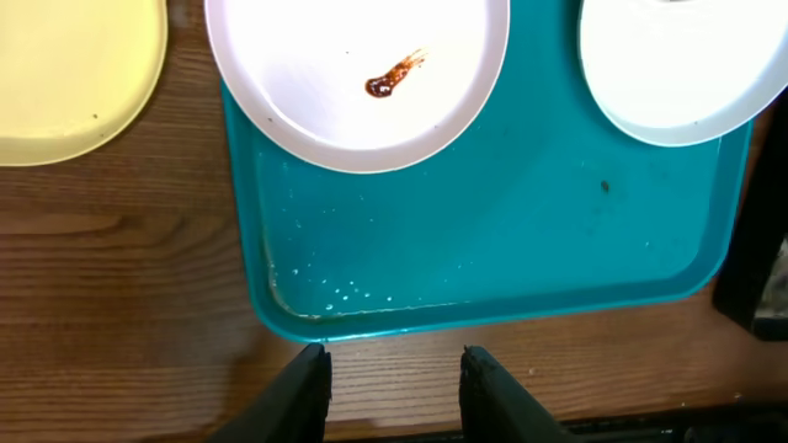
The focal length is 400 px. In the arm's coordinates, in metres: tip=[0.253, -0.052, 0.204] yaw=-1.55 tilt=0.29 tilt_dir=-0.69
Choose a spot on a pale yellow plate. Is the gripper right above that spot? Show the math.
Pale yellow plate: at (62, 74)
Spot straight below the gripper: (340, 200)
Offset right in the picture ≈ -0.168 m
Offset up in the picture ≈ 0.083 m
Picture right, in the arm's axes = (cos(yaw), sin(yaw)) = (cos(-1.55), sin(-1.55)) = (0.021, -1.000)
Picture up, in the arm's axes = (-sin(yaw), cos(yaw)) = (1.000, 0.021)
Move = offset right × picture right + offset up × picture up = -0.168 × (0.021, -1.000) + 0.083 × (1.000, 0.021) = (0.079, 0.170) m
Target = tip + move = (0.253, -0.052) + (0.079, 0.170) = (0.332, 0.118) m
Distance to move = √(0.079² + 0.170²) = 0.187 m
Lined up (within 0.02 m)? 0.187 ≥ 0.02, so no
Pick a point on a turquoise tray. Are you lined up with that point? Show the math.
Turquoise tray: at (494, 234)
Spot straight below the gripper: (340, 200)
Offset right in the picture ≈ 0.123 m
Offset up in the picture ≈ -0.031 m
Picture right, in the arm's axes = (cos(yaw), sin(yaw)) = (cos(-1.55), sin(-1.55)) = (0.021, -1.000)
Picture up, in the arm's axes = (-sin(yaw), cos(yaw)) = (1.000, 0.021)
Move = offset right × picture right + offset up × picture up = 0.123 × (0.021, -1.000) + (-0.031) × (1.000, 0.021) = (-0.028, -0.124) m
Target = tip + move = (0.253, -0.052) + (-0.028, -0.124) = (0.225, -0.176) m
Distance to move = √((-0.028)² + (-0.124)²) = 0.127 m
Lined up (within 0.02 m)? 0.127 ≥ 0.02, so no
